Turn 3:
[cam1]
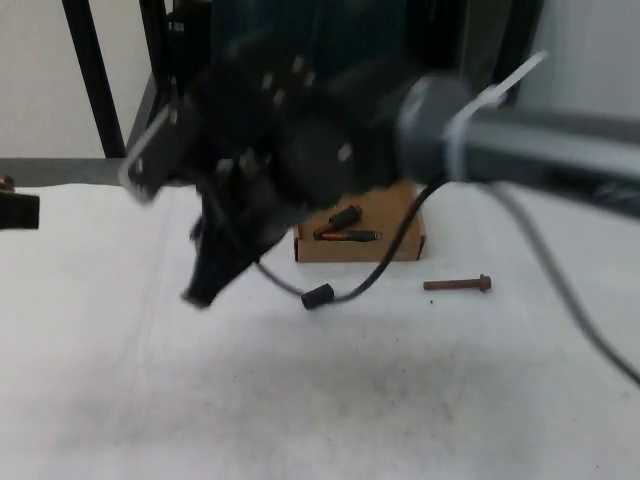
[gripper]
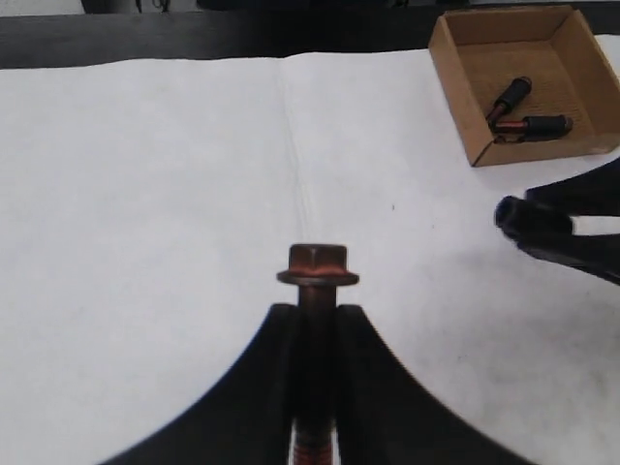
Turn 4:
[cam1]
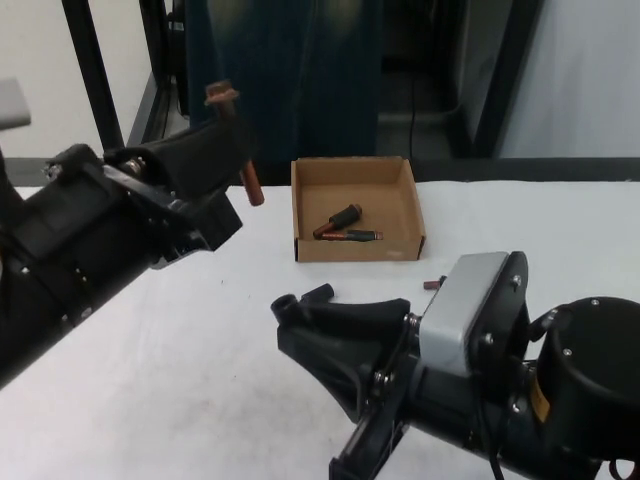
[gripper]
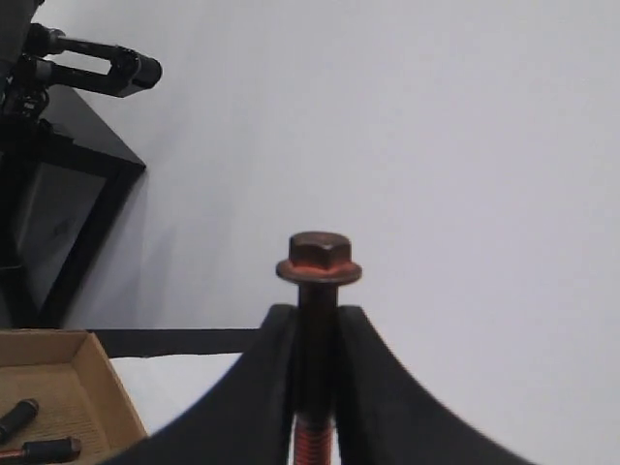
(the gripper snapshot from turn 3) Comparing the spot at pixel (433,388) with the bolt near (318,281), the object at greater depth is the spot at pixel (433,388).
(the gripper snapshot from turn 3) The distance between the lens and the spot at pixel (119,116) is 43 cm.
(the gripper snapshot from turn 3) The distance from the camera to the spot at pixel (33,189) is 39 cm.
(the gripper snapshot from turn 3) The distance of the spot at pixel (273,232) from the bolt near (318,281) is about 28 cm.
